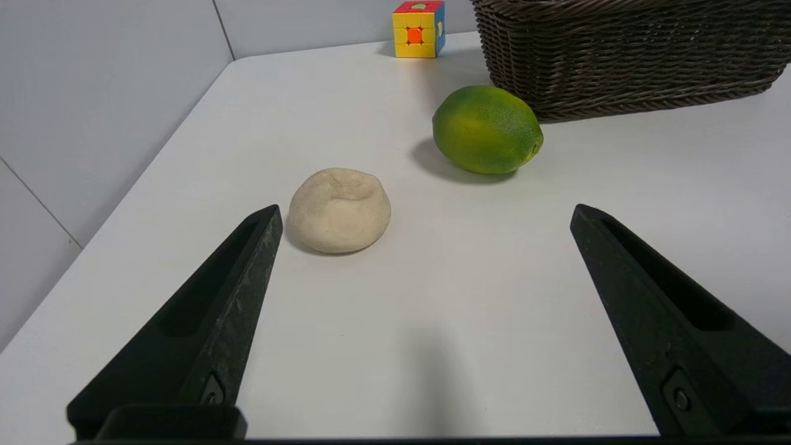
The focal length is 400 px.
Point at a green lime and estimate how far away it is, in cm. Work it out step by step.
Pixel: (487, 129)
Edge pixels: (450, 94), (521, 166)
Size in the image = √((521 - 450)² + (166 - 94)²) = 101 px
Physical size ≈ 7.3 cm
Distance = focal length · physical size / size in the image = 400 · 7.3 / 101 = 28.9 cm
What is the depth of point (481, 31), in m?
0.396
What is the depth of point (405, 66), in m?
0.506
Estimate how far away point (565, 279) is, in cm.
23.0
